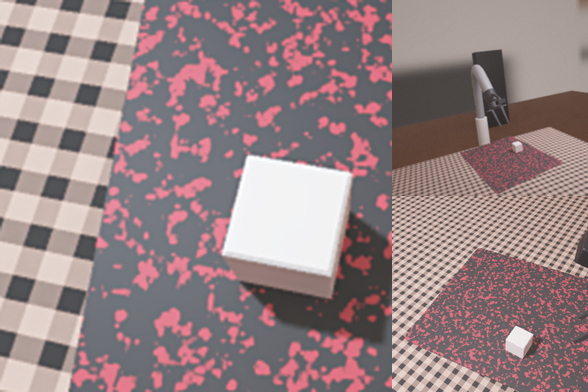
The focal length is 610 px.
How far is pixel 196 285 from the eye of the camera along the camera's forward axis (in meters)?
0.24

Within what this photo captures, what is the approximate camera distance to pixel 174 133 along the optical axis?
269 mm

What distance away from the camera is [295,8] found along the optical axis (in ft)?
0.92

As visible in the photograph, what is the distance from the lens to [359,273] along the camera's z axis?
229 millimetres

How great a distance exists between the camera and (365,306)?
22.4 centimetres

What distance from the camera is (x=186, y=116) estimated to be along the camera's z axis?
272 mm

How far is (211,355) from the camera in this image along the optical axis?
0.754 feet

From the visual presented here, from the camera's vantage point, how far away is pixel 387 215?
236 millimetres
